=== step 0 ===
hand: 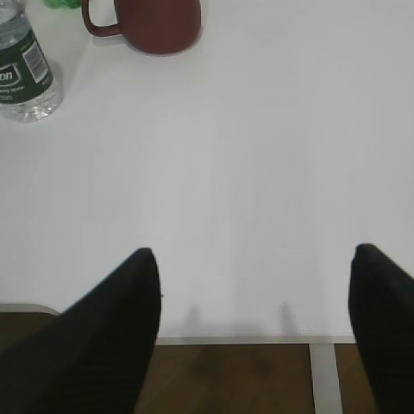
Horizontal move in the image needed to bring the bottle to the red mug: right.
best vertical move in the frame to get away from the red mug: down
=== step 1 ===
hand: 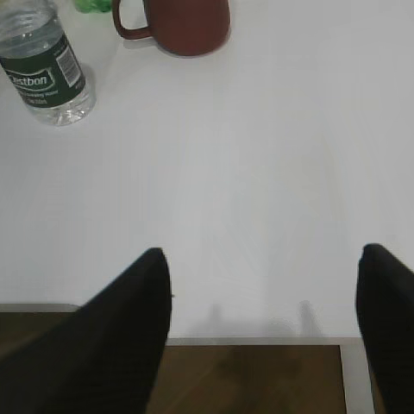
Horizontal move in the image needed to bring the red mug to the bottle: left.
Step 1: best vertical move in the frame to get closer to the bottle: up
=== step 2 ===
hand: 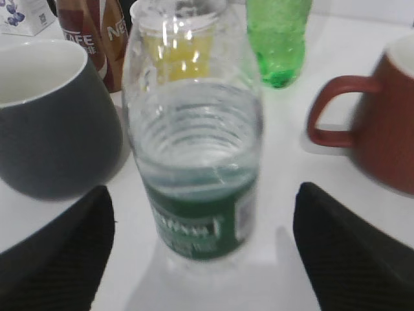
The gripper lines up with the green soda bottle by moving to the right.
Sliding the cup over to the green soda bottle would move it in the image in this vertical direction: up.
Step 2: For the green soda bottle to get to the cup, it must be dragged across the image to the left.
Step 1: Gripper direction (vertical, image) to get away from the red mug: down.
